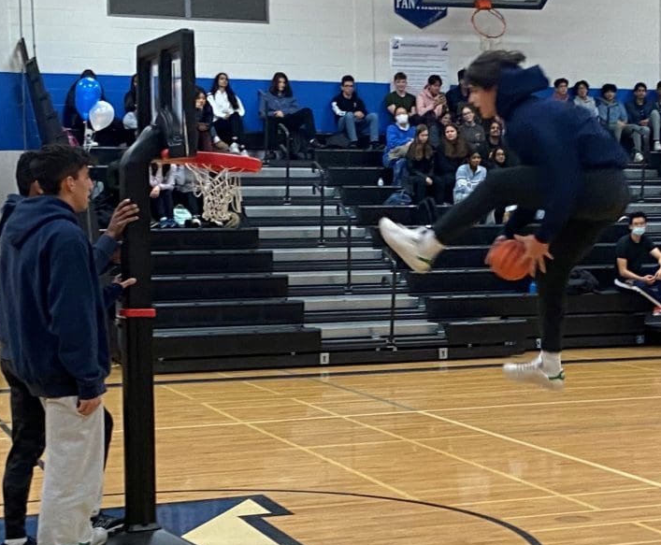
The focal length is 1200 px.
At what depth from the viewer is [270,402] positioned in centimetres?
1099

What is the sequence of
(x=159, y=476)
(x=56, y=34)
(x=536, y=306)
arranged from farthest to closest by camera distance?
(x=56, y=34) > (x=536, y=306) > (x=159, y=476)

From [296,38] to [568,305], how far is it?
6.84 metres

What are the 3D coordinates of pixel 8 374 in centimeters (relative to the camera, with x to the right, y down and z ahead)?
(-153, 49, 570)

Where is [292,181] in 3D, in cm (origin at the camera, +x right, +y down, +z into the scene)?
(-57, -135, 1777)

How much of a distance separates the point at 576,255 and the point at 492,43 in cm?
1572

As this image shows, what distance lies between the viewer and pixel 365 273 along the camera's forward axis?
15684 millimetres

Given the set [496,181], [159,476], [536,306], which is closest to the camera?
[496,181]

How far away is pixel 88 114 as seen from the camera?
16.9 m

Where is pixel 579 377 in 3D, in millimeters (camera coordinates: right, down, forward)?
(2603, 1096, 12549)

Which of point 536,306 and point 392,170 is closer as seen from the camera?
point 536,306

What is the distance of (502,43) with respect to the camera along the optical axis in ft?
67.1

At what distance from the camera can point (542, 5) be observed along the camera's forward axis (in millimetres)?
19681

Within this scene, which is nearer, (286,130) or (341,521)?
(341,521)

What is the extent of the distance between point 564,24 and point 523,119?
16633 mm

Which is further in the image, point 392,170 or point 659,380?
point 392,170

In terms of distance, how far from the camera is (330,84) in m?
19.5

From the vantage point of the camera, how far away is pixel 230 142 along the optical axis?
58.1 feet

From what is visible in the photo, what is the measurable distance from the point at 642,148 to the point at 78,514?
54.1 feet

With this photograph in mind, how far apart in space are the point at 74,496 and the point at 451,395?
21.7 ft

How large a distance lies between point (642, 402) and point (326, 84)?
10.1m

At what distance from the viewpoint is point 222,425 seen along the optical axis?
9.60m

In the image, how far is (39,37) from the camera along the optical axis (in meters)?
17.7
